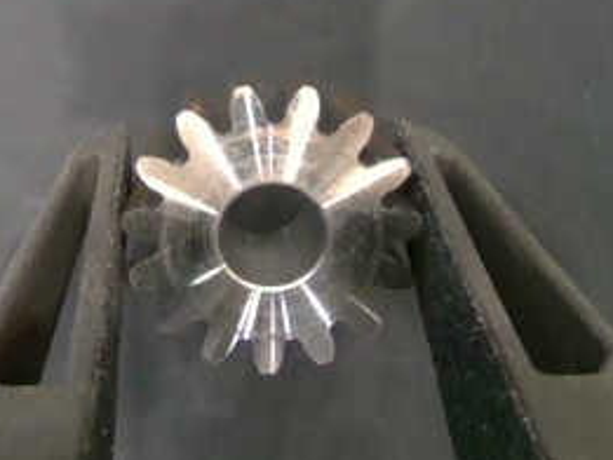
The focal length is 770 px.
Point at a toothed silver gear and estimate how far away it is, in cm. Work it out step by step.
Pixel: (271, 226)
Endpoints: (244, 341), (301, 89)
Size in the image = sqrt((301 - 244)**2 + (341 - 89)**2) = 258 px
Real size ~ 3.6 cm
Depth = focal length * real size / size in the image = 770 * 3.6 / 258 = 10.7 cm
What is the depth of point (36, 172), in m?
0.156
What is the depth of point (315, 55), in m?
0.147
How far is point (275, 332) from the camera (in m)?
0.108
